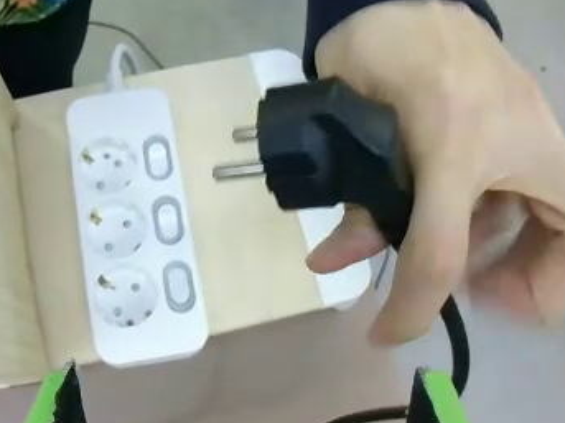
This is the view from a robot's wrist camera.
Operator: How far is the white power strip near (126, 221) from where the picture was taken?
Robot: 13.9 inches
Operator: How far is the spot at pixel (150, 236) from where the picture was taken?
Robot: 14.0 inches
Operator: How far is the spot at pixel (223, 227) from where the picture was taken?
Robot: 16.1 inches
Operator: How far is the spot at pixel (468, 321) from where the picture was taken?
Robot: 55.4 inches
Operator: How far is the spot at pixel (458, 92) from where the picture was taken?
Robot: 7.1 inches
